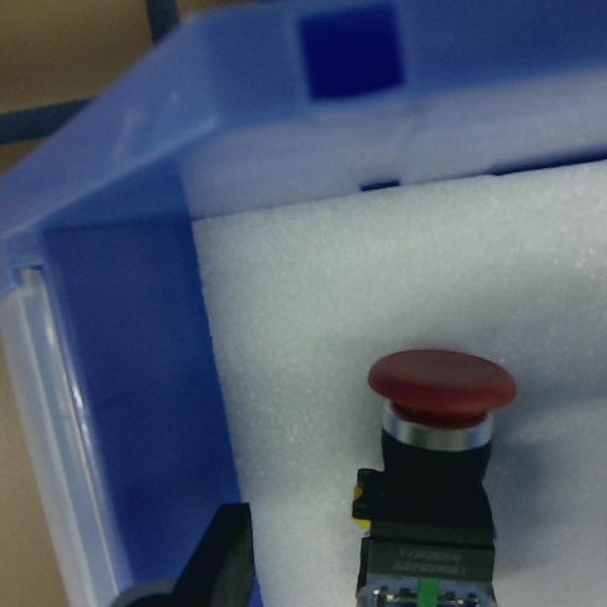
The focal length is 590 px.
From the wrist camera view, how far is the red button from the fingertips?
4.3 cm
